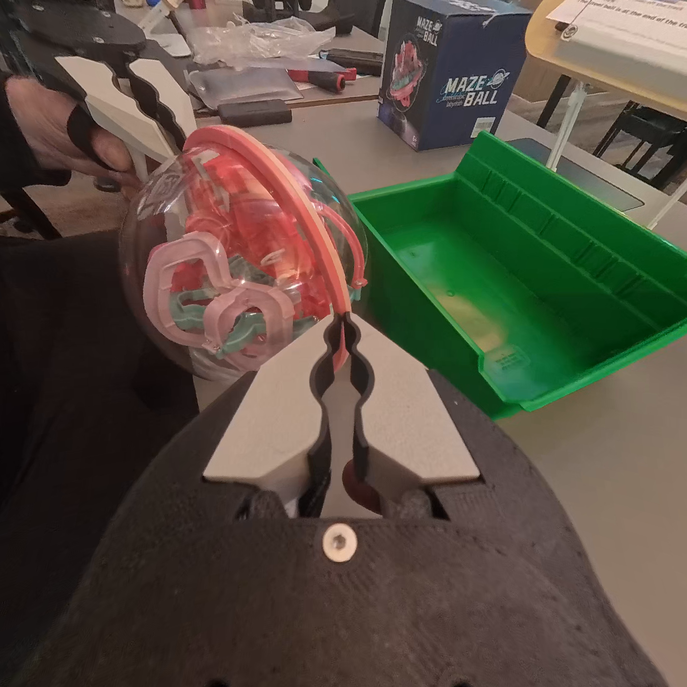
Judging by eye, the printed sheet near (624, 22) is 26.8 centimeters from the camera.
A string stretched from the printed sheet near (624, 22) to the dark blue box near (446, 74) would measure 22.8 centimeters.
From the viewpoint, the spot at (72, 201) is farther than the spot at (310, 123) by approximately 93.6 centimeters.
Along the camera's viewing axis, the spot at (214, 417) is 7.8 centimeters out.
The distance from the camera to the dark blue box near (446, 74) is 43.8 centimeters.
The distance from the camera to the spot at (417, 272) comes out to 34.2 centimeters.
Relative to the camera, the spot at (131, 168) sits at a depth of 22.2 centimeters.
